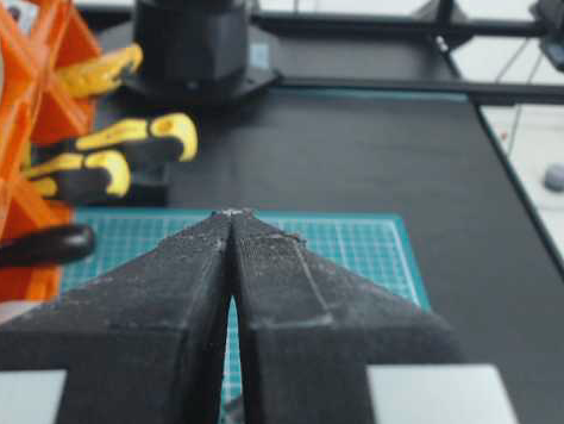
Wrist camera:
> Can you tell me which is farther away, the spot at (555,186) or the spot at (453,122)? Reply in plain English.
It's the spot at (555,186).
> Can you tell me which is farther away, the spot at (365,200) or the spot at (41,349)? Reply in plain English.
It's the spot at (365,200).
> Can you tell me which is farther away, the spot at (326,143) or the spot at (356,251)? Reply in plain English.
It's the spot at (326,143).
